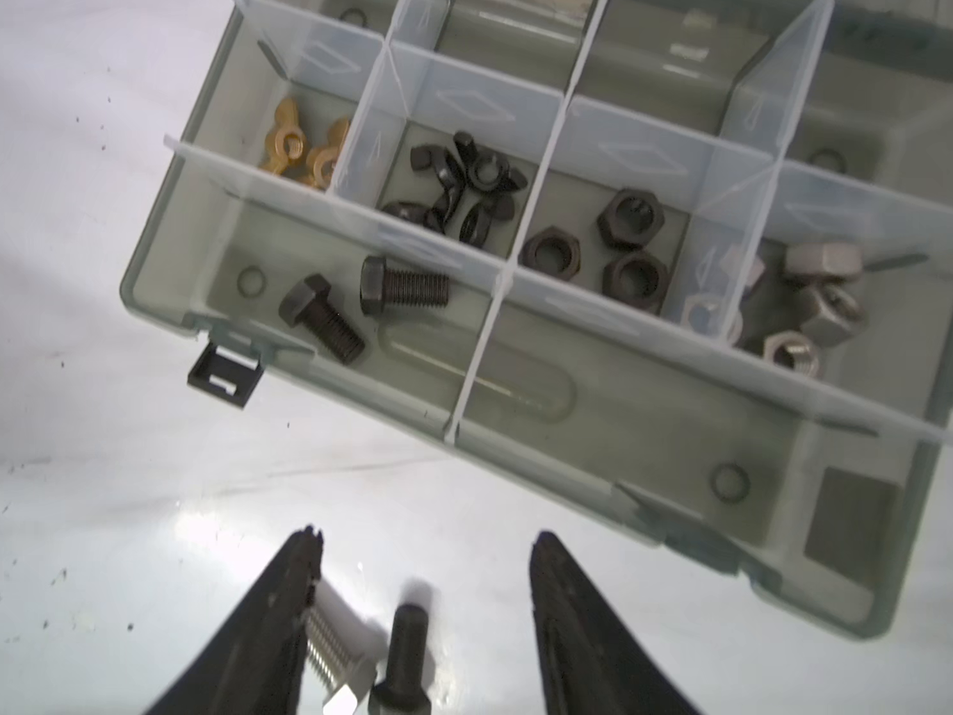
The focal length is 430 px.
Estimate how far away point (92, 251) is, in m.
0.237
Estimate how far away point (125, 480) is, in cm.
22.1
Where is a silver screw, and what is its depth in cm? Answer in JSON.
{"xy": [346, 673], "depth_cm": 18.1}
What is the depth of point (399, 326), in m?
0.212
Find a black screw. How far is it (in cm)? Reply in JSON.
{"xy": [308, 307], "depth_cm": 19.6}
